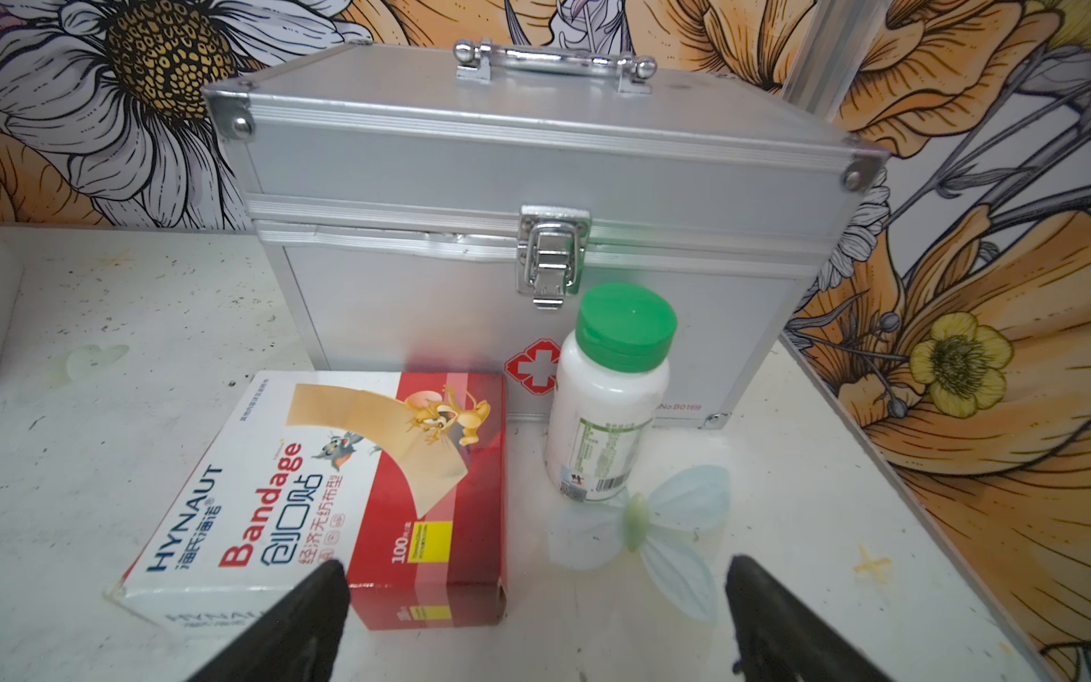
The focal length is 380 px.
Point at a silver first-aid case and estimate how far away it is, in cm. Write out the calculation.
Pixel: (531, 195)
Edges: (235, 170), (819, 269)
Apparent size = √((819 - 235)² + (269 - 170)²) = 592 px
Real size ≈ 25.0 cm
Depth = focal length × real size / apparent size = 380 × 25.0 / 592 = 16.0 cm
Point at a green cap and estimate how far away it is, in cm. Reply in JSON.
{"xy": [627, 327], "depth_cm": 15.2}
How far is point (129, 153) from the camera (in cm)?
37.3
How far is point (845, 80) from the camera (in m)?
0.346
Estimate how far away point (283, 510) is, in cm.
15.0
